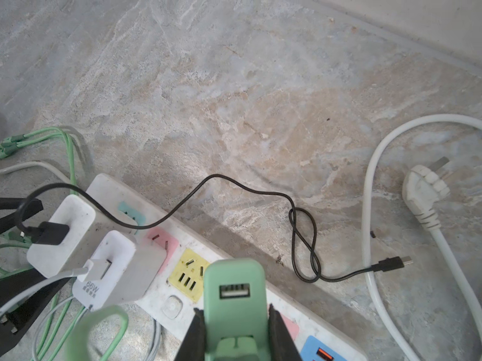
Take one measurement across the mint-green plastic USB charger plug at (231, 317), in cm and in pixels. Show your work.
True size ~ 2.4 cm
Edge pixels: (204, 318), (267, 317)
Size in the image = sqrt((267 - 204)**2 + (318 - 317)**2) = 63 px
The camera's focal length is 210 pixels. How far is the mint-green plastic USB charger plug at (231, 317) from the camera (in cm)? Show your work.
Distance from the camera = focal length * true size / size in the image = 210 * 2.4 / 63 = 8.0 cm
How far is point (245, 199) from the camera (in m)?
0.234
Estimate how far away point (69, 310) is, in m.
0.234
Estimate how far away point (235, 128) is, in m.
0.253
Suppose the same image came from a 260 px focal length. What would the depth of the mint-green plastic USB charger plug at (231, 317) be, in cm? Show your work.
Distance from the camera = focal length * true size / size in the image = 260 * 2.4 / 63 = 9.9 cm
